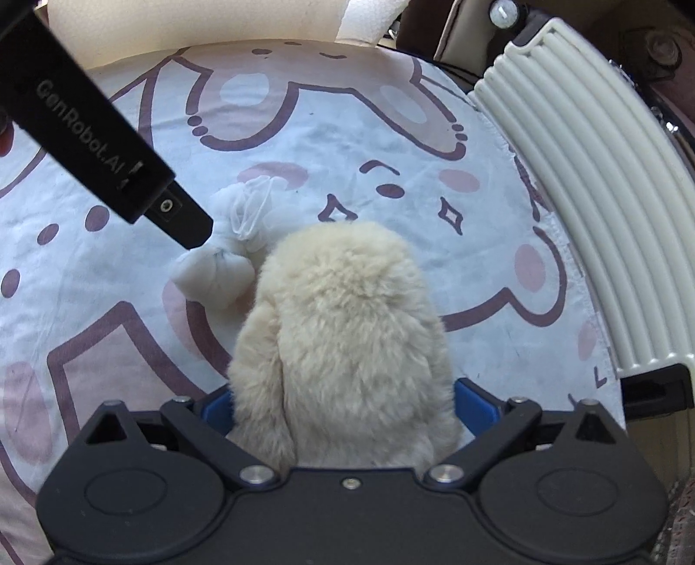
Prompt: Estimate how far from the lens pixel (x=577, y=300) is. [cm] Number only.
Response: 27.8

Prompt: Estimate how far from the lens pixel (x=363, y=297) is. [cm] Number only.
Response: 12.4

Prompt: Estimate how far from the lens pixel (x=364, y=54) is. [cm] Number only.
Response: 33.1

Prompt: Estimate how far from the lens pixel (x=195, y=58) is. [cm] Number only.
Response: 24.7

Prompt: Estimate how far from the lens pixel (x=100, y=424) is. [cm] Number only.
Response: 6.2

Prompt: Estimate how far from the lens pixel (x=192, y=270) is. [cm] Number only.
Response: 14.2

